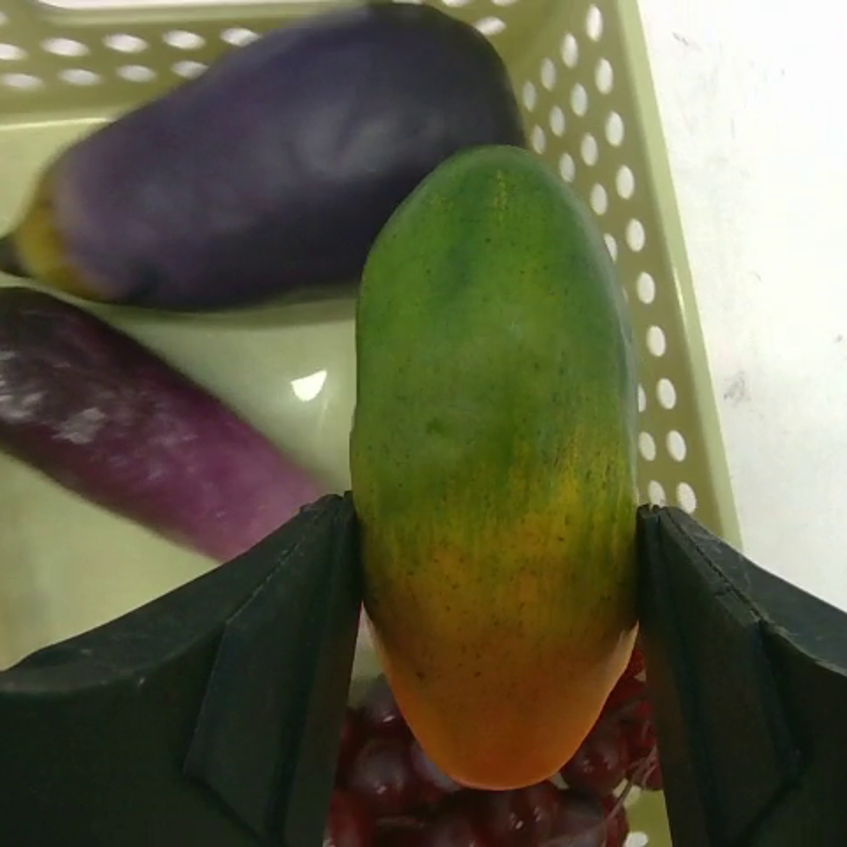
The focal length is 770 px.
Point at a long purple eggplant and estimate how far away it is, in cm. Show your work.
Location: (64, 392)
Edges: (69, 489), (151, 353)
Size in pixels = √((151 - 69)² + (489 - 353)²) = 159 px
Physical size ≈ 4.1 cm
Depth = focal length × physical size / size in pixels = 770 × 4.1 / 159 = 19.9 cm
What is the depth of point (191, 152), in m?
0.191
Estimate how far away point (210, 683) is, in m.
0.072
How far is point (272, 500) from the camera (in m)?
0.205
